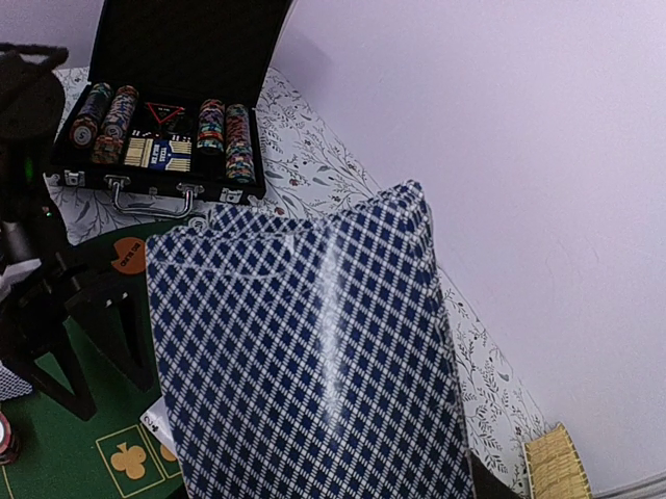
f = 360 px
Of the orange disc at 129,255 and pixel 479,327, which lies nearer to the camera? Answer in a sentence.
For the orange disc at 129,255 versus pixel 479,327, closer to the camera is the orange disc at 129,255.

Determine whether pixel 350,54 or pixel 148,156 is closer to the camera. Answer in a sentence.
Looking at pixel 350,54 and pixel 148,156, what sits nearer the lens is pixel 148,156.

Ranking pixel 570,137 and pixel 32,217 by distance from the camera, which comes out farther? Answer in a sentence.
Between pixel 570,137 and pixel 32,217, the greater distance from the camera belongs to pixel 570,137.

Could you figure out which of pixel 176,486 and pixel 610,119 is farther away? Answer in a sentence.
Between pixel 176,486 and pixel 610,119, the greater distance from the camera belongs to pixel 610,119.

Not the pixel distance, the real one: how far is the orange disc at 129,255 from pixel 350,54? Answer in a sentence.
The estimated distance from pixel 350,54 to the orange disc at 129,255 is 53.9 centimeters.

